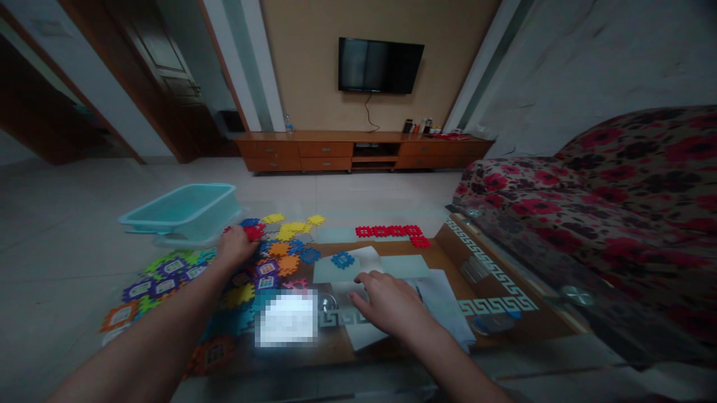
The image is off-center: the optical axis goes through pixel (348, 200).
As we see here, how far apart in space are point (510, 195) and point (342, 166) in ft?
4.40

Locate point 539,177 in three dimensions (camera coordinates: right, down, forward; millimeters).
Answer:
(1096, -176, 996)

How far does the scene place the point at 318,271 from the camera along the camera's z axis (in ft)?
1.47

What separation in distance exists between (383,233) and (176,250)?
0.62 m

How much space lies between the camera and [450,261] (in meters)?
0.86

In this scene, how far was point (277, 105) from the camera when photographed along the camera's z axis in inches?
63.70

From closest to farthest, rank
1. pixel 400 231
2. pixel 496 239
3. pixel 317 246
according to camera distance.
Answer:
1. pixel 317 246
2. pixel 400 231
3. pixel 496 239

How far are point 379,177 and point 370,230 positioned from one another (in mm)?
1459

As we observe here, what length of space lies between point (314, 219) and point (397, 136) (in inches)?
77.81

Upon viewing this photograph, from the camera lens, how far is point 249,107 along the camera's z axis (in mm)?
1612

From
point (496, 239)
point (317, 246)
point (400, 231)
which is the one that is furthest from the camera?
point (496, 239)

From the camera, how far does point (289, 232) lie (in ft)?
1.83

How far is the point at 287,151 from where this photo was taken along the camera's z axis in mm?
1678

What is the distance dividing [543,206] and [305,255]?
109.1 centimetres

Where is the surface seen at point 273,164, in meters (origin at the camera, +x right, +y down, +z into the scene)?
(-0.758, -0.487, 1.749)

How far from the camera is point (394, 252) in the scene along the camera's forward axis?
852 mm

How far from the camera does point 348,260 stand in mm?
475

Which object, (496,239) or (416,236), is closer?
(416,236)

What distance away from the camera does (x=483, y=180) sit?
39.97 inches

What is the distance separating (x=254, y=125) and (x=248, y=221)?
170.0 centimetres

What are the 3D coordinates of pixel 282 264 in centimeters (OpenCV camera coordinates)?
(-17.3, 21.9, 45.2)
